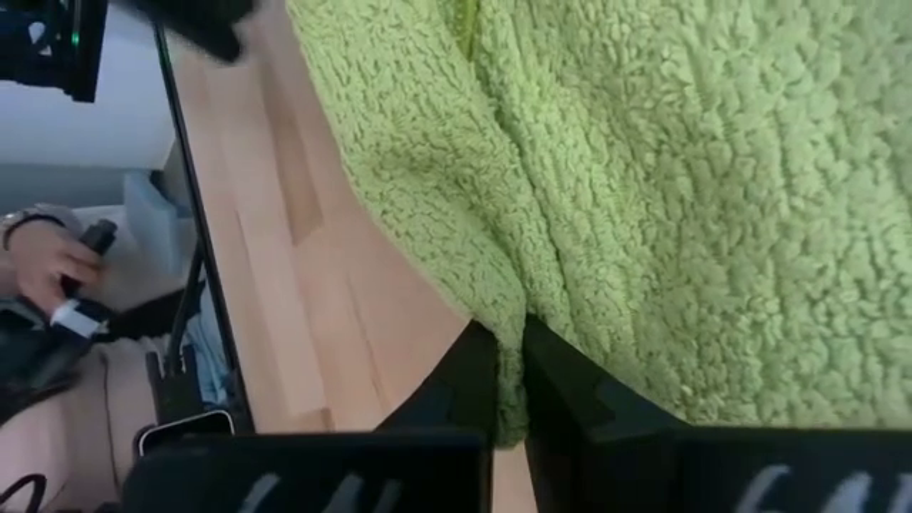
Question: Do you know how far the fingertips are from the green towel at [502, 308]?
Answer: 0.011 m.

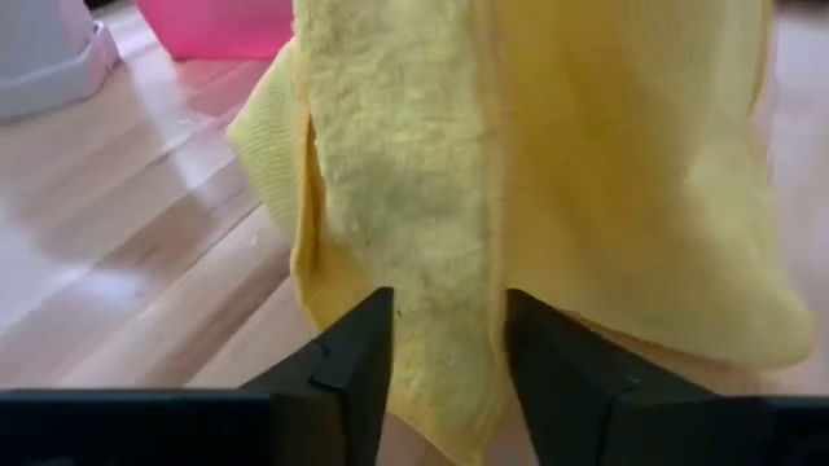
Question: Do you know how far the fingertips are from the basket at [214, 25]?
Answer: 0.319 m.

